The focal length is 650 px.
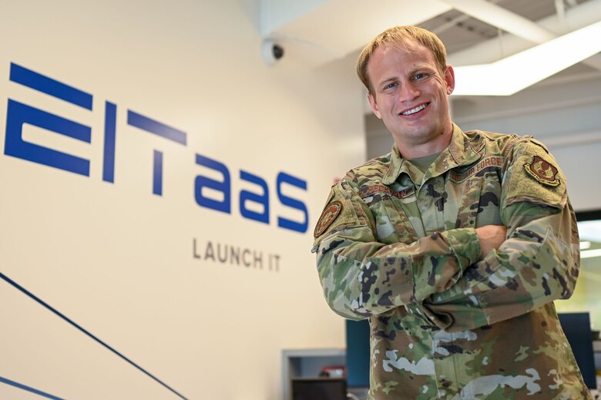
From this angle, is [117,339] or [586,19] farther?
[586,19]

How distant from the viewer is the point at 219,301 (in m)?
4.16

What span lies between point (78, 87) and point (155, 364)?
155 cm

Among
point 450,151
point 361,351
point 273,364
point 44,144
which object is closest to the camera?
point 450,151

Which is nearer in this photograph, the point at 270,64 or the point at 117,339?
the point at 117,339

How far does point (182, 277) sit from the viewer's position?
3.89m

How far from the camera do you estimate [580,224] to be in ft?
20.0

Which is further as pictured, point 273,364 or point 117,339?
point 273,364

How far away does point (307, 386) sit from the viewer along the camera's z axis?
164 inches

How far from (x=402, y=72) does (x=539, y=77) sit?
2671 mm

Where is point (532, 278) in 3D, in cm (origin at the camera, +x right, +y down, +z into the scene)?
(44, 15, 124)

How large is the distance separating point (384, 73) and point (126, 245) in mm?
2301

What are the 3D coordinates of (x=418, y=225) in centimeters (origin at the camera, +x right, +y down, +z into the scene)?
(26, 6, 146)

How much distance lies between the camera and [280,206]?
488 cm

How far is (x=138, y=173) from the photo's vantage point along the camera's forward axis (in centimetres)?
366

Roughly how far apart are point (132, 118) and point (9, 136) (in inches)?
31.9

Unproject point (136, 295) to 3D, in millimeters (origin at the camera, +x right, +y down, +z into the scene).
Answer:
(-892, 520, 3545)

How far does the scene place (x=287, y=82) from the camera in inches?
208

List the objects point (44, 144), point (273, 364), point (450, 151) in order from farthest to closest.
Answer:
1. point (273, 364)
2. point (44, 144)
3. point (450, 151)

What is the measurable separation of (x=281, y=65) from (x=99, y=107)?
206cm

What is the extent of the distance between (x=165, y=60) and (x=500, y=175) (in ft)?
9.85

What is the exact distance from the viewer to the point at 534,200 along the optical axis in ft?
4.32

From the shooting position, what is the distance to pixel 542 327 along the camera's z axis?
1.28m
